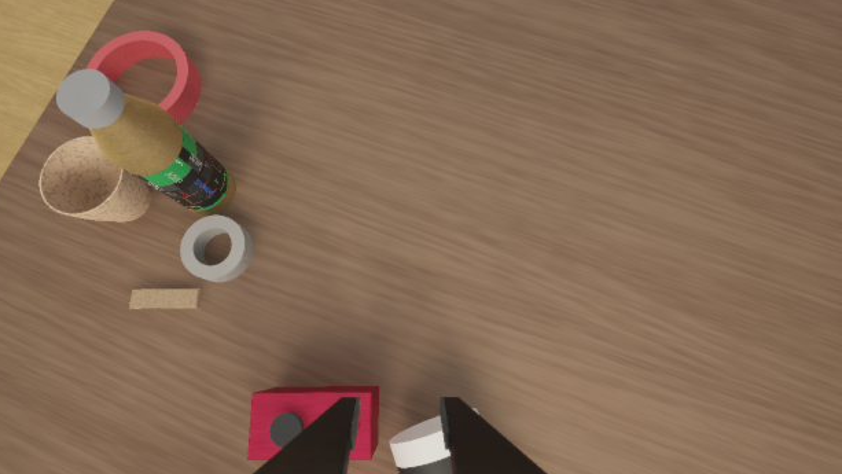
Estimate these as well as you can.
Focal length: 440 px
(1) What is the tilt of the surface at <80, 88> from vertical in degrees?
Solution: 90
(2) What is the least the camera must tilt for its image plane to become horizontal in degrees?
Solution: 15
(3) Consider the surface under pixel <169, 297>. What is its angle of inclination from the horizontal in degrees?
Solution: 0
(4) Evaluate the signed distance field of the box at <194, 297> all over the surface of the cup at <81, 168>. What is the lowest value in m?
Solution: 0.06
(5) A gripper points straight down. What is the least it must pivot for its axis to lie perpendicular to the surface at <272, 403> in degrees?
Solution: 0
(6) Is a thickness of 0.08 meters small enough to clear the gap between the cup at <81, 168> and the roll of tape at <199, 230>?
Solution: No
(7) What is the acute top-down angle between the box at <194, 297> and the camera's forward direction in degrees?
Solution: 89
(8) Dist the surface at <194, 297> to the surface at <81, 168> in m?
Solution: 0.14
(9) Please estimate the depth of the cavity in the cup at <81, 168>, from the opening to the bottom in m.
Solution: 0.05
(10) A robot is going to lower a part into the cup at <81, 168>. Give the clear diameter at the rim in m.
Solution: 0.06
